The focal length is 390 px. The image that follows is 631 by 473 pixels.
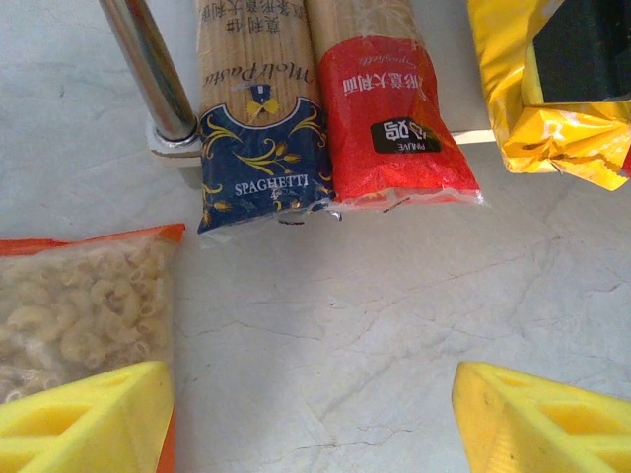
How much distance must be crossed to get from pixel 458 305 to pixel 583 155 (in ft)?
0.41

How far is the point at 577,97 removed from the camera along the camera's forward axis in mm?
189

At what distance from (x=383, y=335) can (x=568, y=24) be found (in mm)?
207

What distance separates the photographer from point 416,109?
0.22m

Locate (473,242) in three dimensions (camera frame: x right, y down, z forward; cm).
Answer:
(12.9, 0.4, 30.3)

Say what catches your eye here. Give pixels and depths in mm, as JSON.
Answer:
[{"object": "tan-brown pack", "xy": [261, 148], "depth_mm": 212}]

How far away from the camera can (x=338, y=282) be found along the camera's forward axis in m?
0.28

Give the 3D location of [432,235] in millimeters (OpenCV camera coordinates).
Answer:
(96, -2, 303)

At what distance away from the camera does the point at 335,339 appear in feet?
0.89

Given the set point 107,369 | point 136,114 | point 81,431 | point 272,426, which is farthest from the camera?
point 136,114

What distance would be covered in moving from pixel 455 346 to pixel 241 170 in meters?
0.19

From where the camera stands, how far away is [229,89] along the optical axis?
0.23 metres

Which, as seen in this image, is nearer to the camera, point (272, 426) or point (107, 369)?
point (107, 369)

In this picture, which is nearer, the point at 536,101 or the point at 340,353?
the point at 536,101

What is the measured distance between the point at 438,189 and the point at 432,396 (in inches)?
5.62

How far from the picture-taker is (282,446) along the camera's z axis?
0.24 m

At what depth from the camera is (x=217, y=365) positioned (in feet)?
0.85

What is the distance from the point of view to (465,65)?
0.28 metres
